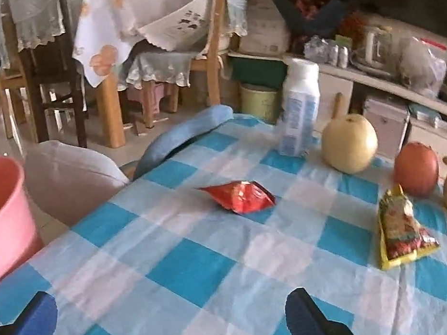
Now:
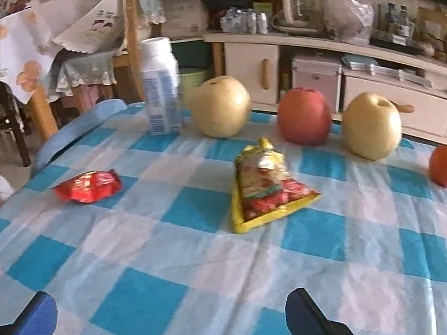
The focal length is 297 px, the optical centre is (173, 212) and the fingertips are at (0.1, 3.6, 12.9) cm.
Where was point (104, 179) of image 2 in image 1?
[259, 193]
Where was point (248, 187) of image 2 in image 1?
[393, 229]
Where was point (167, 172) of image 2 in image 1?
[309, 198]
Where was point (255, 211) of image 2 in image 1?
[398, 252]
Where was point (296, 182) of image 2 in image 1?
[426, 231]
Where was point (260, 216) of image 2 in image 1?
[400, 257]
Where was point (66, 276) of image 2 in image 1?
[233, 291]
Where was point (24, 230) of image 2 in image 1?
[160, 228]
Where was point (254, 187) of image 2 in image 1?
[397, 231]
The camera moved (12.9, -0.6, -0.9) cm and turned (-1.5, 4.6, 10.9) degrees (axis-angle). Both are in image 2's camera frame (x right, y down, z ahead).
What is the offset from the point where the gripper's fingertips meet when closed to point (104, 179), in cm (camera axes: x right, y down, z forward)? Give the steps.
In image 1: (259, 193)
Lens distortion: small
Without the rotation = (259, 193) rotated by (1.5, -4.6, -10.9) degrees = (228, 172)
Disparity in x = 228 - 104 = 124 px
Pixels from centre = 228 - 173 = 55 px
Depth = (focal length × move right - pixels from centre × move ahead) / disparity = (297 × 12.9 - 55 × (-0.9)) / 124 = (3831.3 - (-49.5)) / 124 = 3880.8 / 124 = 31.3 cm
Right of the camera ≈ -7.4 cm
Down from the camera ≈ -3.6 cm
Offset = (right, down, depth) - fingertips = (-7.4, -3.6, 31.3) - (0.1, 3.6, 12.9) = (-7.5, -7.2, 18.4) cm
Between the fingers? no
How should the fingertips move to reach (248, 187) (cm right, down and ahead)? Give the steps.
In image 1: (393, 229)
Lens distortion: too large to triangulate
Estimated depth ≈ 25.8 cm
Right of the camera ≈ 6.7 cm
Down from the camera ≈ -2.3 cm
Offset = (right, down, depth) - fingertips = (6.7, -2.3, 25.8) - (0.1, 3.6, 12.9) = (6.6, -5.9, 12.9) cm
Between the fingers? no
